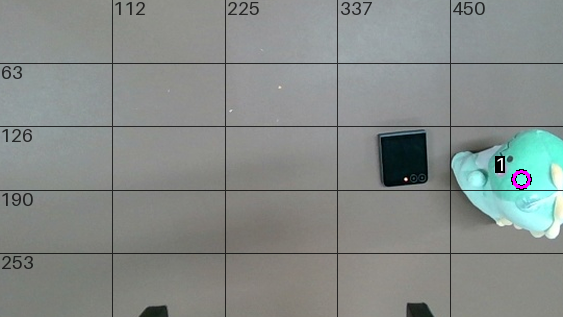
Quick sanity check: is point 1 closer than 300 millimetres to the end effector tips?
no
